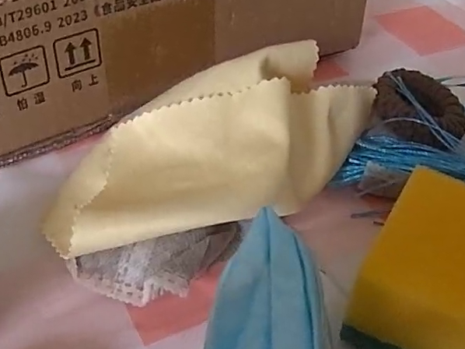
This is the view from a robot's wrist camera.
the cardboard box at (20, 19) to the pale yellow cloth at (240, 139) straight line	0.099m
length estimate for the pale yellow cloth at (240, 139)	0.125m
viewer distance to the cardboard box	0.199m
